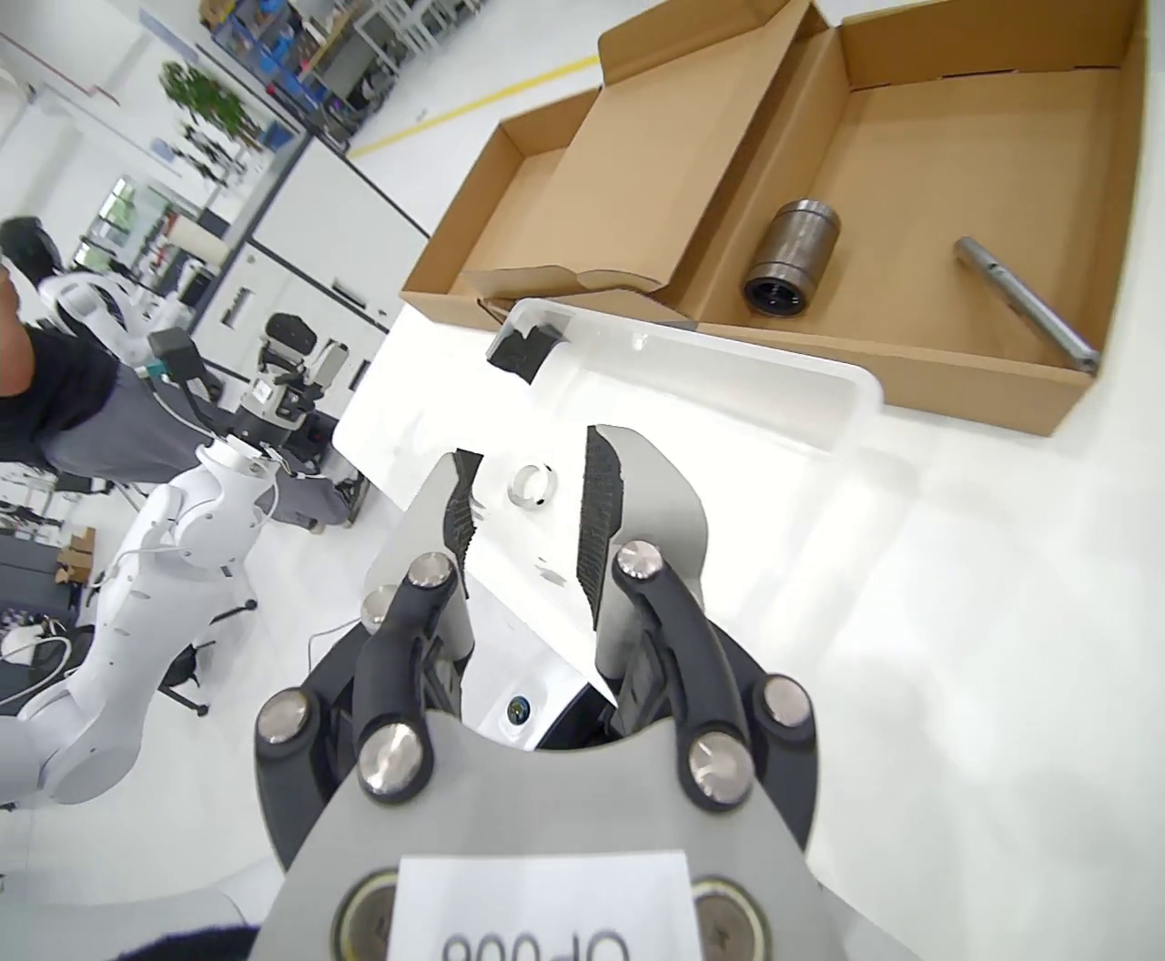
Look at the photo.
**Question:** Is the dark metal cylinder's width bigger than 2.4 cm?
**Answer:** Yes

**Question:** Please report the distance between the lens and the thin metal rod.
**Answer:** Roughly 22.4 cm

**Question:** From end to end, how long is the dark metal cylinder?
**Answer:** Roughly 8.9 cm

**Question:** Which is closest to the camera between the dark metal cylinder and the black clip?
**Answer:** The dark metal cylinder

